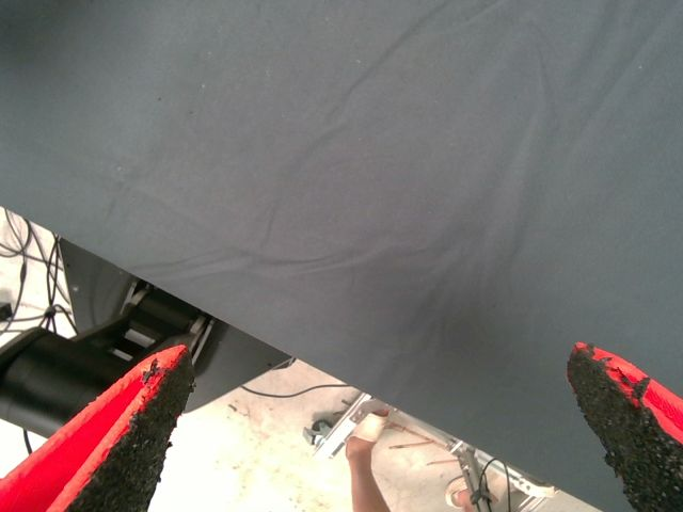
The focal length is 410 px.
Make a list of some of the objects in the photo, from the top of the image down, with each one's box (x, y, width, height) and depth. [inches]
1. metal frame: [112, 278, 104, 87], 34.8 in
2. white slipper: [351, 413, 36, 30], 47.2 in
3. white slipper: [445, 476, 22, 34], 51.2 in

